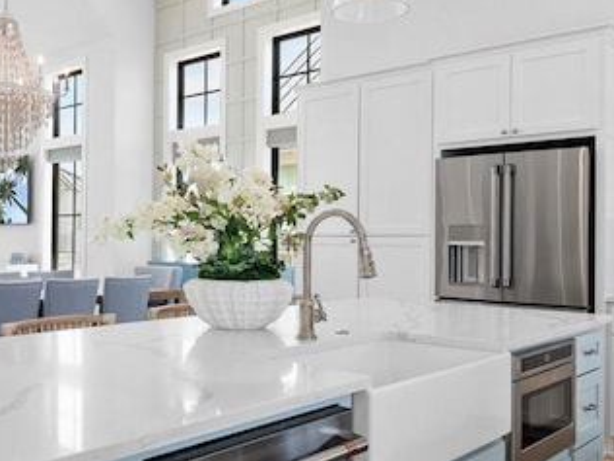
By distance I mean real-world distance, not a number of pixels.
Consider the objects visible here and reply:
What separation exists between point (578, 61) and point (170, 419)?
3616 millimetres

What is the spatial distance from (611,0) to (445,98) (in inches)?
42.0

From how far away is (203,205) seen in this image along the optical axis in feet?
7.23

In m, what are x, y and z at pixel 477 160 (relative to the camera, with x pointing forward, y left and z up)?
(4.43, -0.97, 0.41)

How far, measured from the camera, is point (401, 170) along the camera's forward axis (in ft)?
16.1

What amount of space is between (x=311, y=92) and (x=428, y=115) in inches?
39.6

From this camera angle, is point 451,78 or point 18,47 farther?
point 18,47

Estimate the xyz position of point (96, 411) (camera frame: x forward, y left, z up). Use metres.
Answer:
(1.22, 0.37, -0.32)

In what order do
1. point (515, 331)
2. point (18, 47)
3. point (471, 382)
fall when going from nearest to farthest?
1. point (471, 382)
2. point (515, 331)
3. point (18, 47)

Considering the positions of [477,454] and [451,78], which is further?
[451,78]

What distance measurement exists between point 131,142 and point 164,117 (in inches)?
18.7

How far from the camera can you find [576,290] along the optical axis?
4098 mm

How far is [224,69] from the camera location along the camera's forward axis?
295 inches

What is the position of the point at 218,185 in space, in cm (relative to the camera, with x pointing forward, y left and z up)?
(218, 27, 14)

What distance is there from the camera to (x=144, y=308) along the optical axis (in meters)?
5.17

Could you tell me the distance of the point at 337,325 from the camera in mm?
2463

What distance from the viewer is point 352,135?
17.0 feet

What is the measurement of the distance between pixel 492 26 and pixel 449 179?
3.79 ft

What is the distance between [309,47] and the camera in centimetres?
709

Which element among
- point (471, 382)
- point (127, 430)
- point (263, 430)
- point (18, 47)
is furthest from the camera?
point (18, 47)

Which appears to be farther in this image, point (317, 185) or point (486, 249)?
point (317, 185)

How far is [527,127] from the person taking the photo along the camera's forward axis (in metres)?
4.32

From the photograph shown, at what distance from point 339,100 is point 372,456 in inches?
153
